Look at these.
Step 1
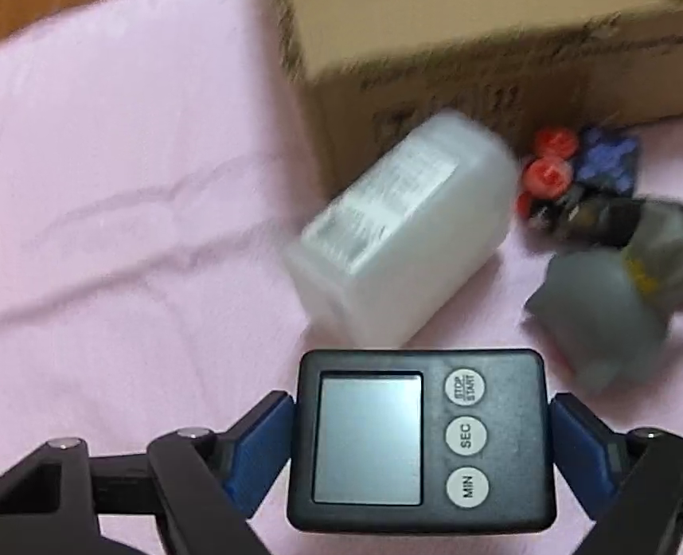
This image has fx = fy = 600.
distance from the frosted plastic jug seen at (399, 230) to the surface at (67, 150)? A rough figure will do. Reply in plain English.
Roughly 235 millimetres.
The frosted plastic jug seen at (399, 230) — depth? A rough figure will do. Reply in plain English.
Its depth is about 193 millimetres.
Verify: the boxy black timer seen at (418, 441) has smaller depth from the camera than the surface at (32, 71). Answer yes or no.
yes
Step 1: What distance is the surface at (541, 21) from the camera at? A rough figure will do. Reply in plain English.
It's roughly 312 millimetres from the lens.
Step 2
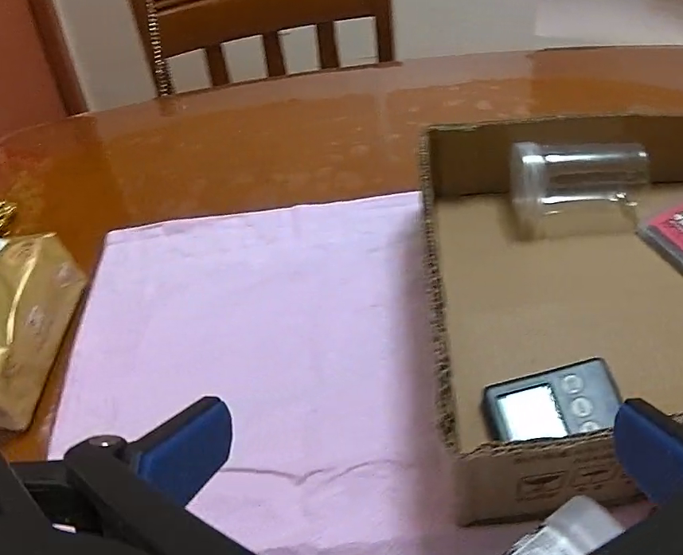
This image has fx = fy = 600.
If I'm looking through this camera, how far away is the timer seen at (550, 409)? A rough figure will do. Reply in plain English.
Somewhere near 276 millimetres.
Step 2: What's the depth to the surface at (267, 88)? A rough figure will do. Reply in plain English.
623 millimetres or so.
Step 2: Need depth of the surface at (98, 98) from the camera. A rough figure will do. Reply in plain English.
About 2182 millimetres.
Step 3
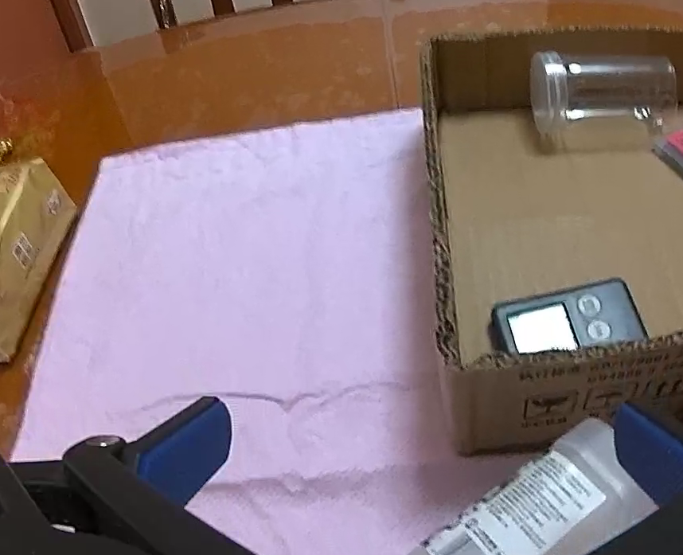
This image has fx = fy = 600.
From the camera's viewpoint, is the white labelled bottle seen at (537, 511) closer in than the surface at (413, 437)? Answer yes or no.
yes
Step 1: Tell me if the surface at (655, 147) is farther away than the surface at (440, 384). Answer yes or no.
yes
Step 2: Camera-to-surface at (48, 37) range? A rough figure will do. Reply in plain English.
The camera is 1877 millimetres from the surface at (48, 37).
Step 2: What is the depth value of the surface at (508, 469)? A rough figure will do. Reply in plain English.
The surface at (508, 469) sits about 219 millimetres away.
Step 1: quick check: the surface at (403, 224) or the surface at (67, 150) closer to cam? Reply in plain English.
The nearer one is the surface at (403, 224).
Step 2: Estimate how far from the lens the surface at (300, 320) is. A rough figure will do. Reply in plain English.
I'd say 373 millimetres.
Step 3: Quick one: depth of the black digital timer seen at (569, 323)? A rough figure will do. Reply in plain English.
Looks like 254 millimetres.
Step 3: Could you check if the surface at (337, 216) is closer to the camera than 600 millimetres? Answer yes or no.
yes
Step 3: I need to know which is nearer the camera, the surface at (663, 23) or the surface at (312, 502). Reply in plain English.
Should be the surface at (312, 502).
